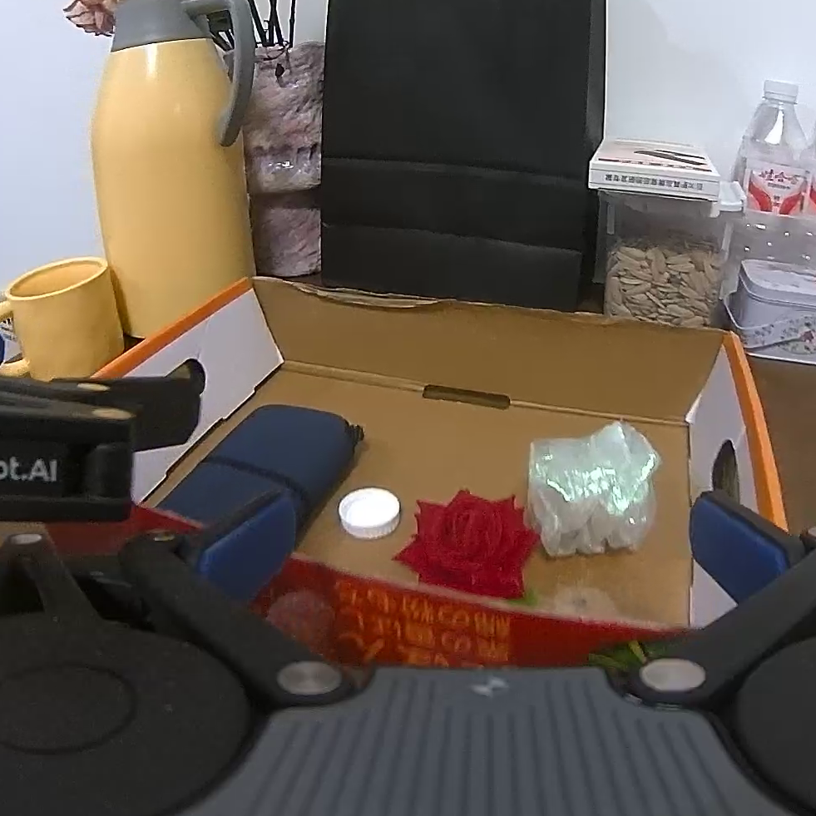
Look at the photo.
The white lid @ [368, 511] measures 3.1 cm across.
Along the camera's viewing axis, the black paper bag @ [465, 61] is 48.9 cm out.
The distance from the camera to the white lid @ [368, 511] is 29.8 cm.
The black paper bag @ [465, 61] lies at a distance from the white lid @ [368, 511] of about 37.8 cm.
